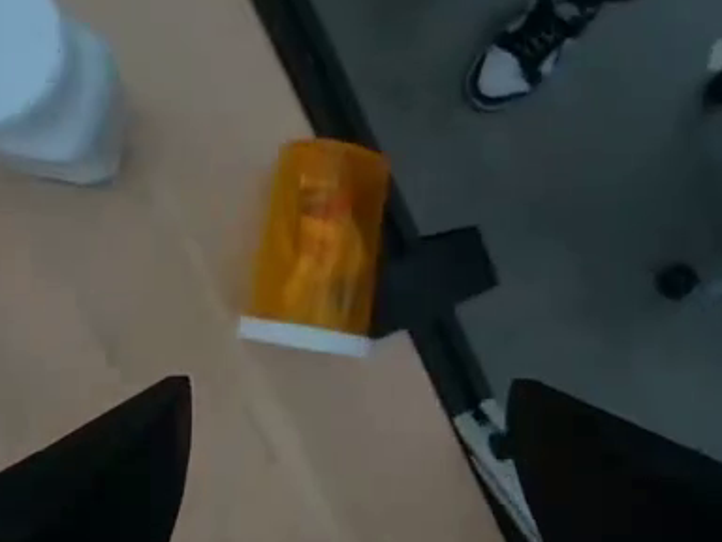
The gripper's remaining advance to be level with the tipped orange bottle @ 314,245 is 98 mm.
